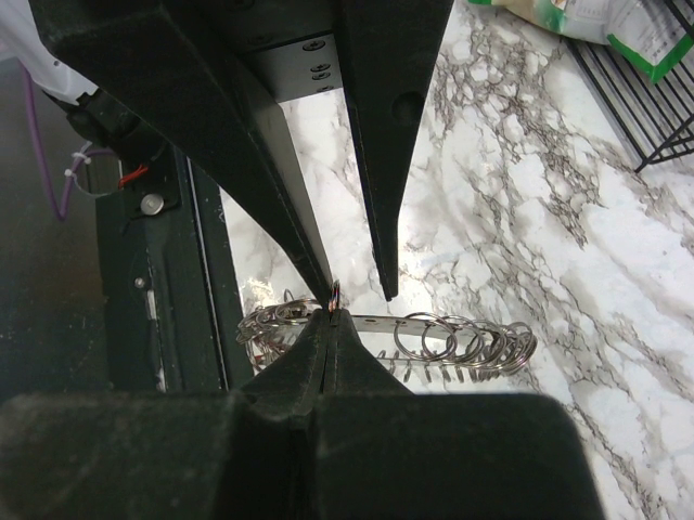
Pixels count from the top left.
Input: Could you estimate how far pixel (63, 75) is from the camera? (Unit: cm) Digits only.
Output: 40.0
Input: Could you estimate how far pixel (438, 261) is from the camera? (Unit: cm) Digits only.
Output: 47.2
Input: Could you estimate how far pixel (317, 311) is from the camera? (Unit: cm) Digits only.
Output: 14.1
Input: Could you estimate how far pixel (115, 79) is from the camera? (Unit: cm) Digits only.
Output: 7.7
